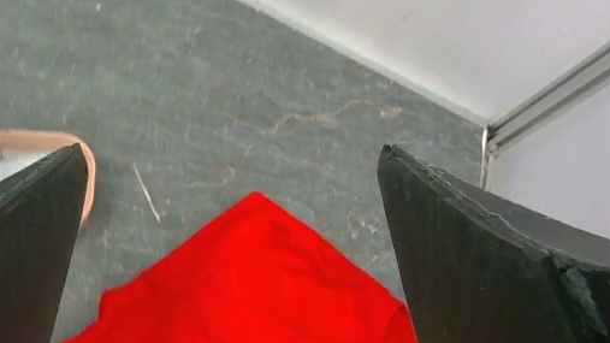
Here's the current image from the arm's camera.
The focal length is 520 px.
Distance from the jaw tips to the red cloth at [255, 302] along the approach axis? approximately 3.3 in
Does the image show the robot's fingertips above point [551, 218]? yes
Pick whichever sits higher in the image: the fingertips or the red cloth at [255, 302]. the fingertips
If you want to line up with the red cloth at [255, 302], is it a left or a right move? right
